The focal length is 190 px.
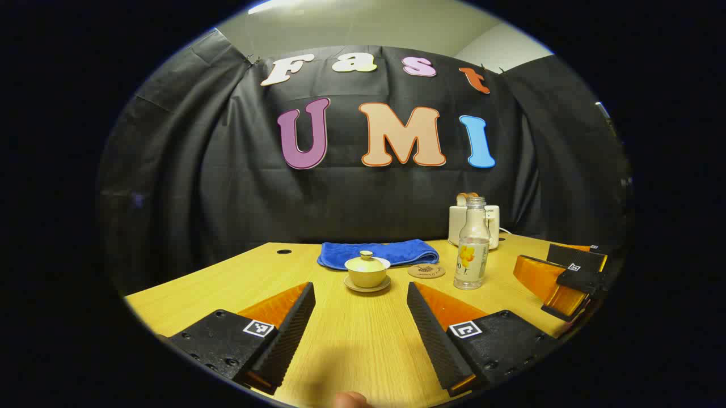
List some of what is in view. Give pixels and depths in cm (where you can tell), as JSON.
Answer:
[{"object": "teacup", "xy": [367, 273], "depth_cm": 28.3}, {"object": "water bottle", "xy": [473, 243]}, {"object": "white toaster", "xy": [456, 224], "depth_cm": 57.6}, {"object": "wooden table", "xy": [227, 283], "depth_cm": 26.9}, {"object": "folded blue cloth", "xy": [391, 251], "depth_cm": 47.7}, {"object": "round coaster", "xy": [426, 271], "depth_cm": 37.7}]

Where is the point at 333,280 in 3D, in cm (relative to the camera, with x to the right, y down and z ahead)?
(-5.9, 17.4, 35.3)

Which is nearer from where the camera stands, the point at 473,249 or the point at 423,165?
the point at 473,249

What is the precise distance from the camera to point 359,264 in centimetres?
30.2

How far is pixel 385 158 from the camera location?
2.153 feet

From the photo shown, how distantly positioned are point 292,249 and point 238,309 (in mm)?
419

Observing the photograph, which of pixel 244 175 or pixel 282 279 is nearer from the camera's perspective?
pixel 282 279

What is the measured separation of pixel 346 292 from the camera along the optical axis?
0.974 feet

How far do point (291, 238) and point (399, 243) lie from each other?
16.41 inches

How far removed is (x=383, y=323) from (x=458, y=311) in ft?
0.51

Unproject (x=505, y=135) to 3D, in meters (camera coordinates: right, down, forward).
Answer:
(0.786, -0.457, 0.684)

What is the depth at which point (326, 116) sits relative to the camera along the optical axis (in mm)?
645

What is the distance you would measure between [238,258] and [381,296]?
1.486 ft

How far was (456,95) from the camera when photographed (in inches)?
26.28

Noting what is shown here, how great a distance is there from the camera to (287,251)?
569 millimetres

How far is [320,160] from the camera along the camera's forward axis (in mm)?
646

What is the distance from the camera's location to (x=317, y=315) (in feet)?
0.70

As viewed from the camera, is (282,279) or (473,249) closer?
(473,249)
